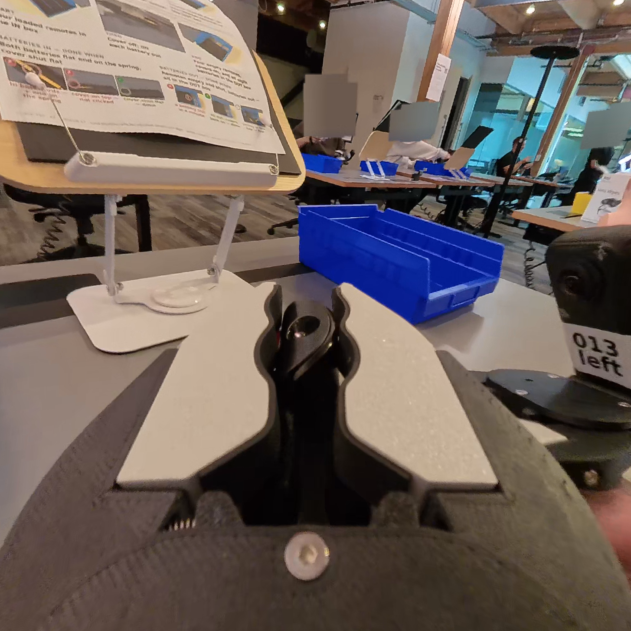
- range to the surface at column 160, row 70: 36.7 cm.
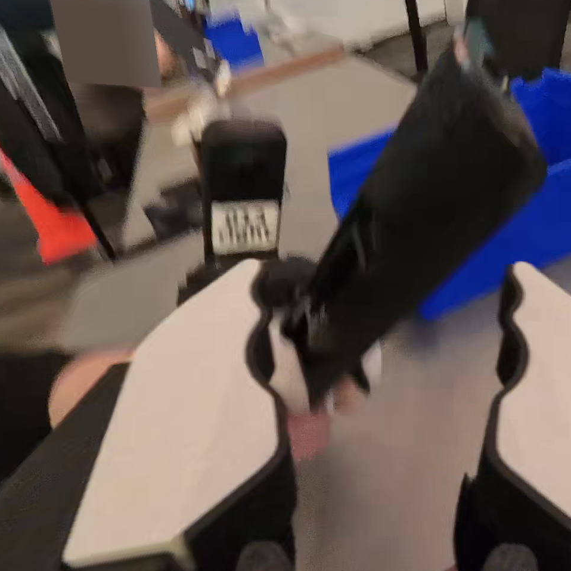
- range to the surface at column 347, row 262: 15.4 cm.
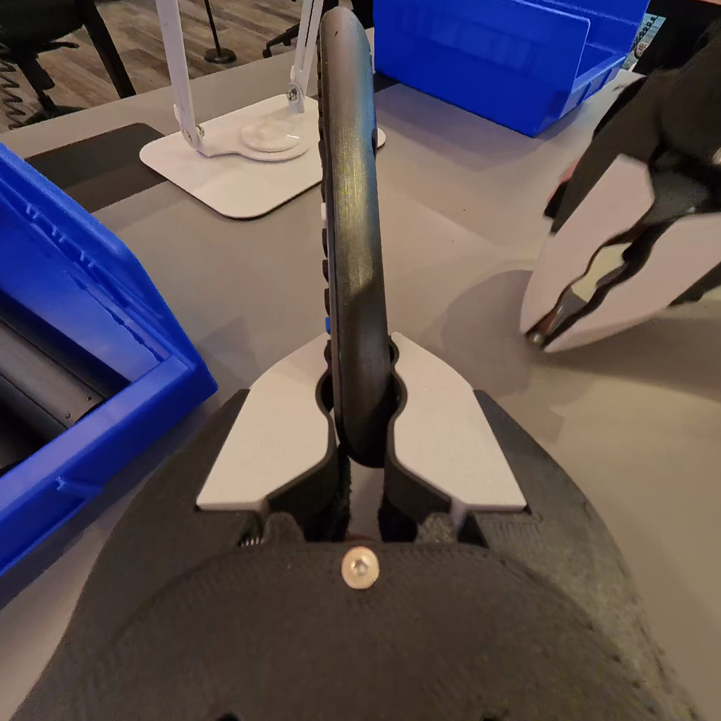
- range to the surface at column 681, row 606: 14.3 cm.
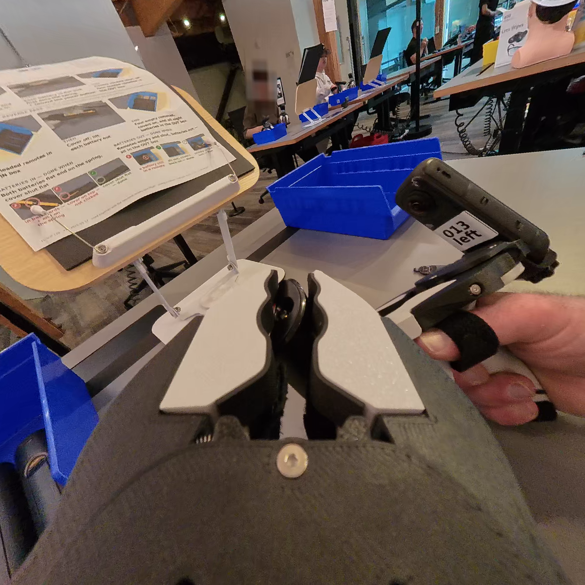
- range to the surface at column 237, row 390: 6.6 cm.
